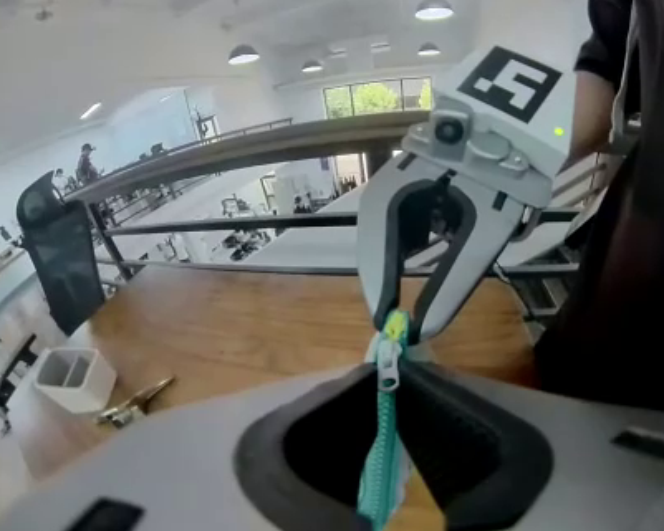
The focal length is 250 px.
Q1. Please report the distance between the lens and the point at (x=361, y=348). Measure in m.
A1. about 0.365 metres

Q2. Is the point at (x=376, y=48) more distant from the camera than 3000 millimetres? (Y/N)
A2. Y

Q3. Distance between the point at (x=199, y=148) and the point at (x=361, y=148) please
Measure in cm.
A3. about 45.0 centimetres

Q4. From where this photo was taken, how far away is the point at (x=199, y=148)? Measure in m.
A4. about 0.610 metres

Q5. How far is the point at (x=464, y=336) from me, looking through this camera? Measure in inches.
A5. about 13.0 inches

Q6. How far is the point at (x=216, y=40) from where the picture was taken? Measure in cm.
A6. about 363.5 centimetres

